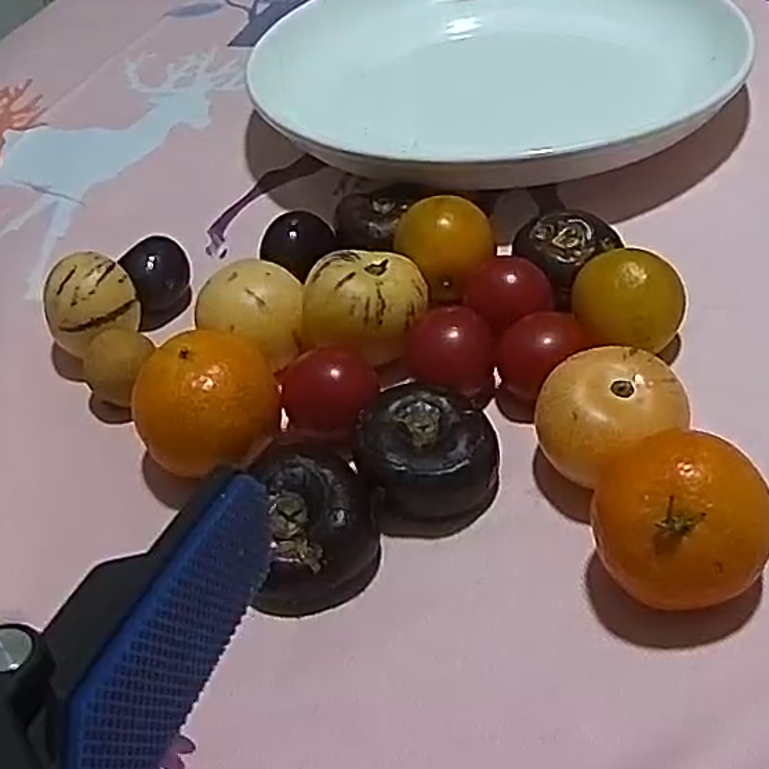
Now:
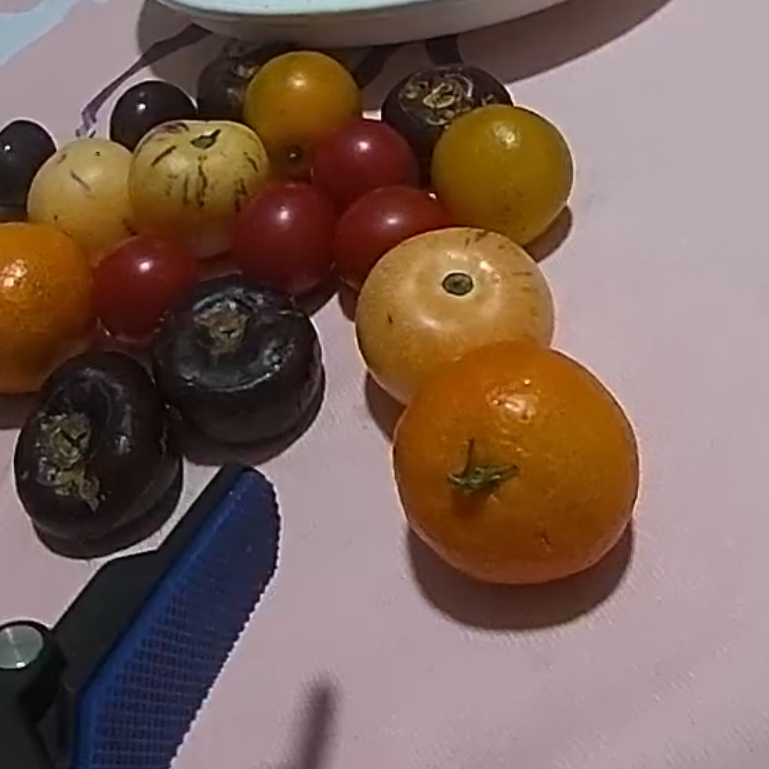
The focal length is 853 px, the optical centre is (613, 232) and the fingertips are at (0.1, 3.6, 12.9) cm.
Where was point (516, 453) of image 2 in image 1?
[703, 504]
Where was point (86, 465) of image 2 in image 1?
[307, 536]
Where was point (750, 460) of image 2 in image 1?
out of view
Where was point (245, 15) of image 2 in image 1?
[367, 156]
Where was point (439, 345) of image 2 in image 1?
[615, 435]
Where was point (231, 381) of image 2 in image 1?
[436, 467]
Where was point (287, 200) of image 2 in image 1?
[453, 322]
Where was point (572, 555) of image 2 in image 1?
[734, 582]
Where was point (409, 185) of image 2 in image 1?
[554, 311]
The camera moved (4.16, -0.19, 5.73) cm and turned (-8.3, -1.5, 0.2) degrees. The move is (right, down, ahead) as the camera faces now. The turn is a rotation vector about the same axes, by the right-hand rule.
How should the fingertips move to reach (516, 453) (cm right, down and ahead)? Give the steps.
In image 1: (703, 504)
Lens distortion: small
Corrected for the turn = (703, 504) rotated by (8.3, 1.5, -0.2) degrees = (723, 373)
Disparity in x = 723 - 516 = 207 px
Pixels from centre = 723 - 613 = 110 px
Depth = (focal length * move right - pixels from centre * move ahead) / disparity = (853 * 4.16 - 110 * 5.73) / 207 = (3548.48 - 630.3) / 207 = 2918.18 / 207 = 14.1 cm
Right of the camera = (x - centre x) * depth / focal length = (516 - 613) * 14.1 / 853 = -1.6 cm
Down from the camera = (y - centre y) * depth / focal length = (453 - 232) * 14.1 / 853 = 3.7 cm
Offset = (right, down, depth) - fingertips = (-1.6, 3.7, 14.1) - (0.1, 3.6, 12.9) = (-1.7, 0.1, 1.2) cm
Would the fingertips close on that exact spot? maybe
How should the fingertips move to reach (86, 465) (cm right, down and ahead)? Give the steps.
In image 1: (307, 536)
Lens distortion: too large to triangulate
Depth by eye ~ 15.7 cm
Right of the camera ~ -11.6 cm
Down from the camera ~ 5.2 cm
Offset = (right, down, depth) - fingertips = (-11.6, 5.2, 15.7) - (0.1, 3.6, 12.9) = (-11.7, 1.6, 2.8) cm
Would the fingertips close on that exact spot? no
